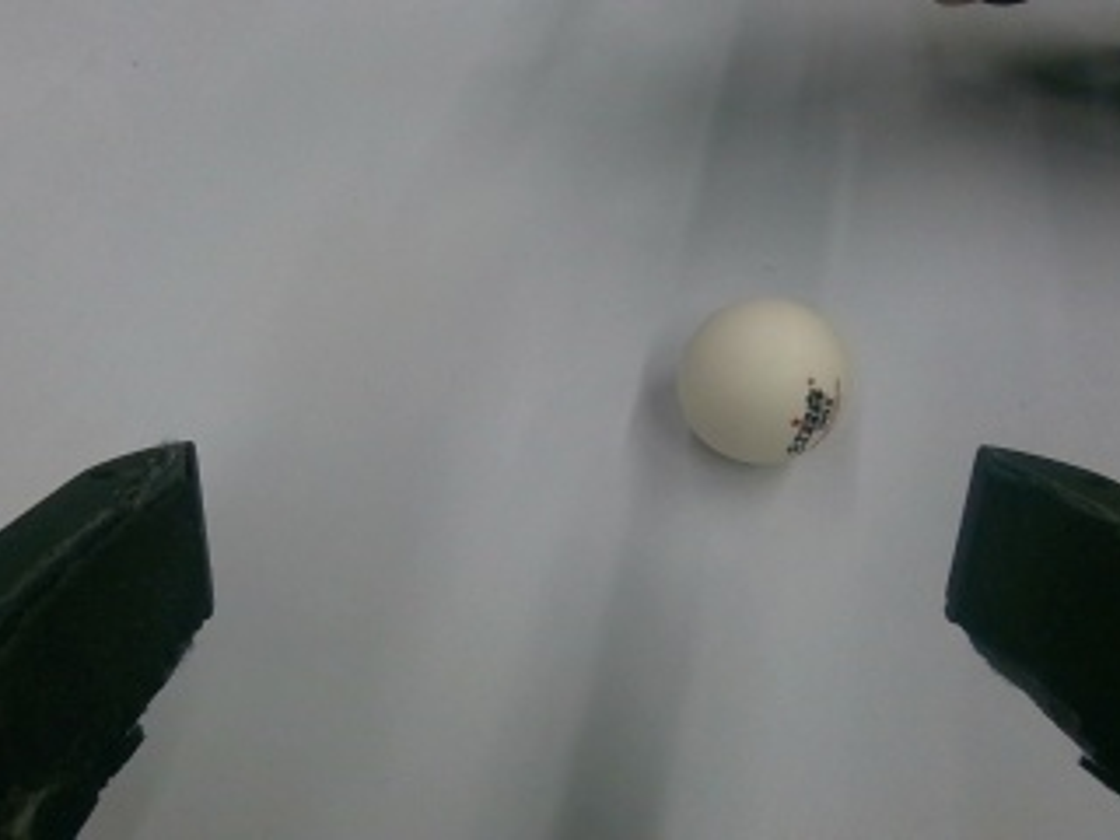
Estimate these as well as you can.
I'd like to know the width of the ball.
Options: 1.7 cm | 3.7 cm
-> 3.7 cm
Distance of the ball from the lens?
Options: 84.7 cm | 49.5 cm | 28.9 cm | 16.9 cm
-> 16.9 cm
